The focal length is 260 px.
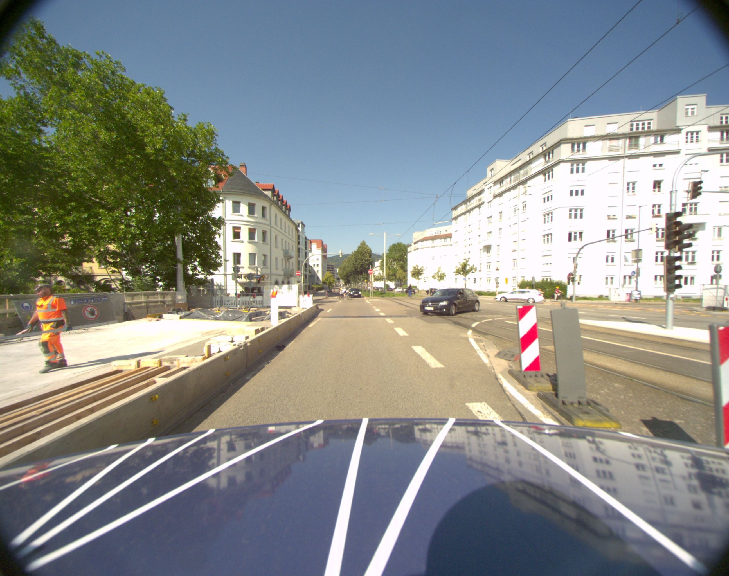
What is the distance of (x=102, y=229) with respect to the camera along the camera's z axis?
15.2 m

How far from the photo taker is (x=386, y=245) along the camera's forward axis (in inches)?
2002

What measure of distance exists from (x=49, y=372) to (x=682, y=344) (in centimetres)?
1532

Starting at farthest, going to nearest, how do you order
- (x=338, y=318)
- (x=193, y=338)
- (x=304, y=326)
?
1. (x=338, y=318)
2. (x=304, y=326)
3. (x=193, y=338)

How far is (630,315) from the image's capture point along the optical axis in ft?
49.2

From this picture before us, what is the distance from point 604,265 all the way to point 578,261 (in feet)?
9.05

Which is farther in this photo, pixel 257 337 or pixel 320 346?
pixel 320 346

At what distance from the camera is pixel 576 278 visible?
32484 mm

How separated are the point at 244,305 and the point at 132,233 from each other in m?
8.51

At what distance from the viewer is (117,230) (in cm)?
1478

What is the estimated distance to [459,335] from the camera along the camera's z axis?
8.56 metres

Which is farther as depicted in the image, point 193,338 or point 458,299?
point 458,299

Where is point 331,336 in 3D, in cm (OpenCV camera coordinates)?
(-119, 158, 888)

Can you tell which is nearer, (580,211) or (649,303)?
(649,303)

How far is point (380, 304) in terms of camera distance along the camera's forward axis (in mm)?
23400

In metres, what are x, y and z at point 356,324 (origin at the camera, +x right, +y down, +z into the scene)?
(-0.42, 1.51, 11.46)

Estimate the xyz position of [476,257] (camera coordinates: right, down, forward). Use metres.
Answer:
(22.34, -6.83, 51.90)

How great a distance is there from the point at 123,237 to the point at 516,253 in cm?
4551

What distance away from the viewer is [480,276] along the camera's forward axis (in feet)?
165

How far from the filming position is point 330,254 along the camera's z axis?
3334 cm

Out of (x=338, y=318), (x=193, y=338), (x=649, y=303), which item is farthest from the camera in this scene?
(x=649, y=303)

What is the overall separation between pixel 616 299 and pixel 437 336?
34.0m

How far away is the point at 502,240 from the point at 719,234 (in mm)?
22646
